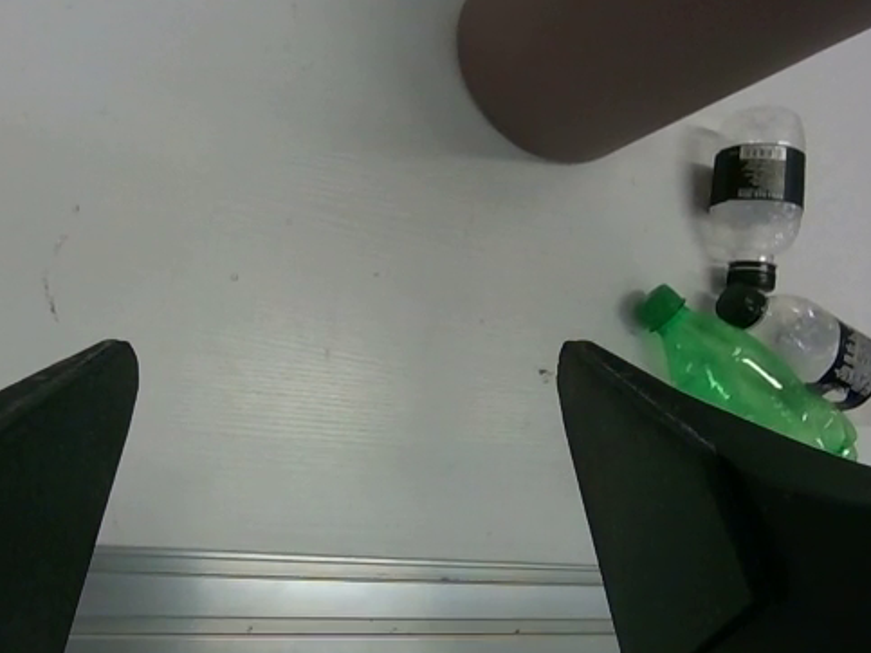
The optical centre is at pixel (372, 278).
where is the black label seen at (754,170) relative to the camera? answer as x, y, z in centimeters, using x right, y down, z forward.
(27.0, -7.6, 49.4)
Along the camera axes (x right, y down, z forward), how far is the bottle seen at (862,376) from the camera in each direction? Give signed values in centimeters.
(33.4, 6.7, 47.5)
